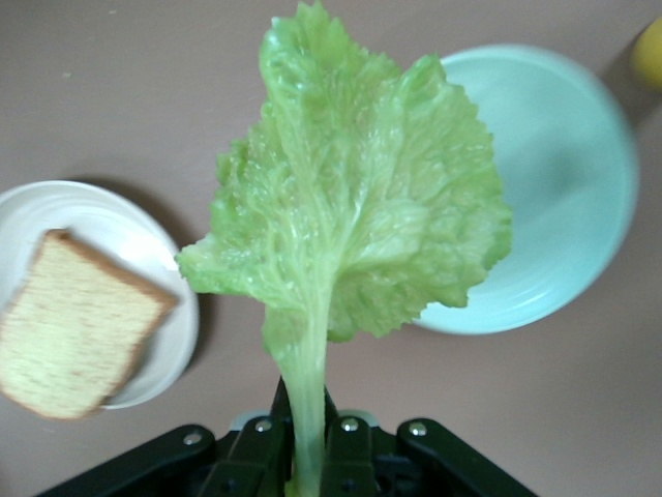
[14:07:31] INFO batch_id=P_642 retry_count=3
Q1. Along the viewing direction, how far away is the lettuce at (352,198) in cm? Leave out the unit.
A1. 13.1

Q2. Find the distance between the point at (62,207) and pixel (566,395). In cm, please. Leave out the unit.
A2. 44.5

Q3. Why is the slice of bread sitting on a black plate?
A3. It isn't; that plate is white.

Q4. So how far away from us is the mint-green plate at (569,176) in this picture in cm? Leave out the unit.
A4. 28.7

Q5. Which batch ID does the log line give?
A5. P_642

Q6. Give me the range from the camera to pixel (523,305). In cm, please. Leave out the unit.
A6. 30.4

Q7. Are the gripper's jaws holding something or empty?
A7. Holding something

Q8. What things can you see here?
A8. Lettuce, bread, two plates, a gripper, something yellow

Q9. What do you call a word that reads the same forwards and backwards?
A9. A palindrome

